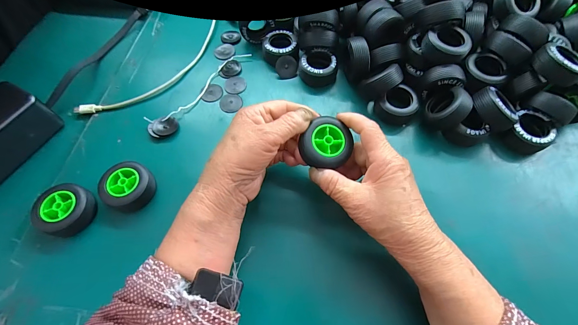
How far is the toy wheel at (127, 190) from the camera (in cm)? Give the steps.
Edge pixels: (97, 186), (156, 186)
Real size ~ 6.0 cm
Apparent size = 156 - 97 = 59 px
Focal length ~ 280 px
Distance from the camera = focal length * real size / apparent size = 280 * 6.0 / 59 = 28.5 cm
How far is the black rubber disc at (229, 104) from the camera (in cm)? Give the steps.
Edge pixels: (219, 103), (243, 103)
Real size ~ 3.0 cm
Apparent size = 243 - 219 = 24 px
Distance from the camera = focal length * real size / apparent size = 280 * 3.0 / 24 = 35.0 cm
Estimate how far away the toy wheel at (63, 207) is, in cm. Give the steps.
Edge pixels: (31, 210), (97, 210)
Real size ~ 6.4 cm
Apparent size = 97 - 31 = 66 px
Distance from the camera = focal length * real size / apparent size = 280 * 6.4 / 66 = 27.2 cm
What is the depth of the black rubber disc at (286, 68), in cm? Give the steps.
Edge pixels: (286, 55), (286, 79)
Real size ~ 3.2 cm
Apparent size = 79 - 55 = 24 px
Distance from the camera = focal length * real size / apparent size = 280 * 3.2 / 24 = 37.3 cm
